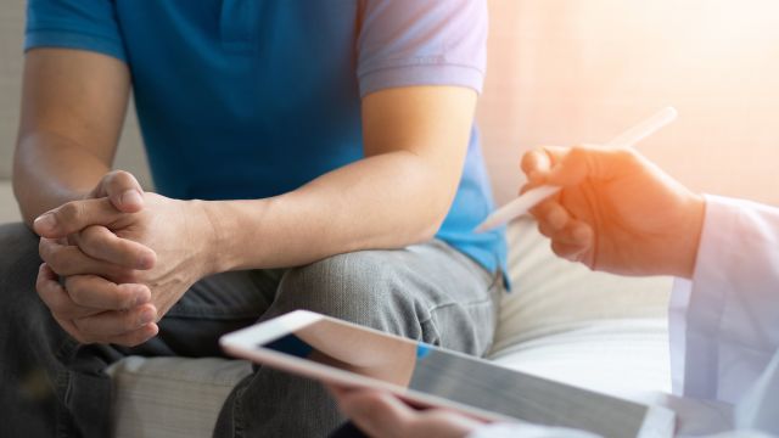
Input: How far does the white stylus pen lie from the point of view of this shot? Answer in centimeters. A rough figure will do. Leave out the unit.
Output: 95
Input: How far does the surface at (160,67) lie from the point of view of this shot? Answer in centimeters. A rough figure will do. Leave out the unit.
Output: 120
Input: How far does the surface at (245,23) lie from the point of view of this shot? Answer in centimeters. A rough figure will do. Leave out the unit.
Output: 115
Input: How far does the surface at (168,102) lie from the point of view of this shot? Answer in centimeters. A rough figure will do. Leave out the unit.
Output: 120
